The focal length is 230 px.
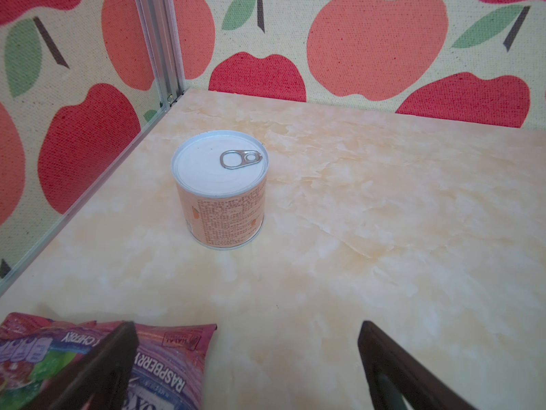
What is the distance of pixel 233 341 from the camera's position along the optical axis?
15.0 cm

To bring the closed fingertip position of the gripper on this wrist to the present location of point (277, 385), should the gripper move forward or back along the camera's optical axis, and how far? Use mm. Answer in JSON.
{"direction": "forward", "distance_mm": 44}

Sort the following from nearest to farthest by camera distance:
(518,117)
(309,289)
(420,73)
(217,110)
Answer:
1. (309,289)
2. (217,110)
3. (420,73)
4. (518,117)

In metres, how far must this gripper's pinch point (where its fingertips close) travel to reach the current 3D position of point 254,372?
0.066

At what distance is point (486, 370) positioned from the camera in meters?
0.160

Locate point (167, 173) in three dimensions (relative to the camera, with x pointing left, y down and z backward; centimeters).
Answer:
(12.0, -3.3, -24.7)

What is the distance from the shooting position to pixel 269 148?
0.292 meters

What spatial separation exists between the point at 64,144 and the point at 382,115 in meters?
0.430

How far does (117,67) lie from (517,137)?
563 mm

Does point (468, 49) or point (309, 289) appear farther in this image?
point (468, 49)

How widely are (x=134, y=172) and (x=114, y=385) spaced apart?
21.5 cm

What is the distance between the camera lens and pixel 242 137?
0.195 metres

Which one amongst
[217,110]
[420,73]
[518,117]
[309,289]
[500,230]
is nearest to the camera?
[309,289]

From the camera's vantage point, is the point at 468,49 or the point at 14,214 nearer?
the point at 14,214

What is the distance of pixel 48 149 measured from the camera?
222 mm

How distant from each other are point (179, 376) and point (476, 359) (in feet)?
0.602

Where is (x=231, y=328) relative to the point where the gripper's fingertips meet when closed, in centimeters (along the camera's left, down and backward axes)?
(1.8, 3.0, -6.0)

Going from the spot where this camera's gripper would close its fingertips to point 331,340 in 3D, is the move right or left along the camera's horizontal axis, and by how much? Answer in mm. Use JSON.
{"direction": "right", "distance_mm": 48}

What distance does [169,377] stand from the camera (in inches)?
4.49

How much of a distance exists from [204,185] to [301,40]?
31.9 cm

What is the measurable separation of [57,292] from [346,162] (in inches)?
11.81

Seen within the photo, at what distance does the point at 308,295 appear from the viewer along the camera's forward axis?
17.7cm

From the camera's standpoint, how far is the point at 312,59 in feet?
1.231

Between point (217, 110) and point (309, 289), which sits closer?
point (309, 289)

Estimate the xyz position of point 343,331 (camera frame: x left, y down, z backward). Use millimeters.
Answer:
(-47, 80, -163)

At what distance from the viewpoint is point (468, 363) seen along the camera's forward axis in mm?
161

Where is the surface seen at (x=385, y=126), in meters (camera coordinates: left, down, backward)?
(-0.158, -0.106, -0.347)
